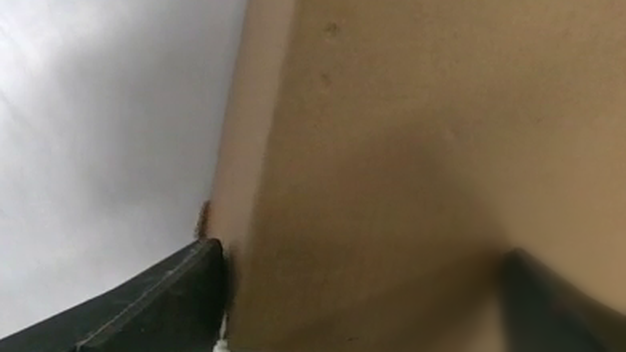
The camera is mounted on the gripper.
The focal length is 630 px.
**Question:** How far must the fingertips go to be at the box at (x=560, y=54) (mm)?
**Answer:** 65 mm from the fingertips.

